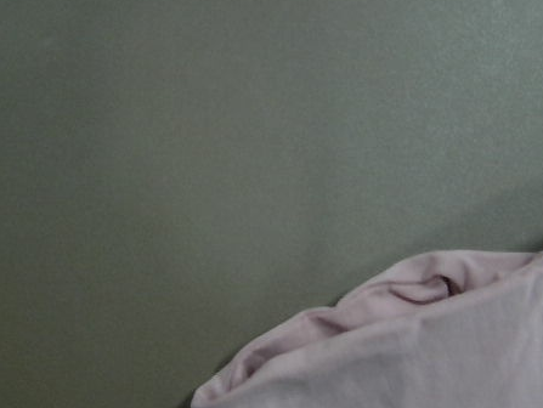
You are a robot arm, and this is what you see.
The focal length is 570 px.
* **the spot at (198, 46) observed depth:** 18.4 cm
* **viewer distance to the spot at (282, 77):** 18.8 cm
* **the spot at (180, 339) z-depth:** 16.7 cm
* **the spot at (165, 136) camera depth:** 17.7 cm
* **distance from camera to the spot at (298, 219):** 18.0 cm
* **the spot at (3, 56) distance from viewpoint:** 17.2 cm
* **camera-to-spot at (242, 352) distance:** 16.7 cm
